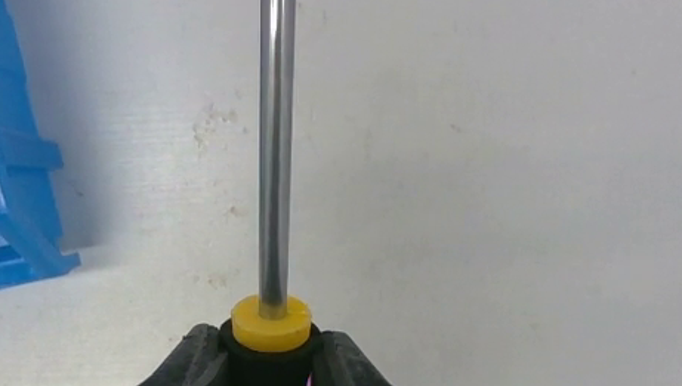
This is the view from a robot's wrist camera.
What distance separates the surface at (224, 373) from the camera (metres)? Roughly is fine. 0.10 metres
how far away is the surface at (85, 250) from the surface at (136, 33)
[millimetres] 134 millimetres
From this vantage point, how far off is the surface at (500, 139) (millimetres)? 414 millimetres
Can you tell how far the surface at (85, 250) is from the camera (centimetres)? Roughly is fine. 38 centimetres
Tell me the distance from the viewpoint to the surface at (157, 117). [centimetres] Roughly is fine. 38 centimetres
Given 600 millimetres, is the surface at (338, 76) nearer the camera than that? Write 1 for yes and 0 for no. 1
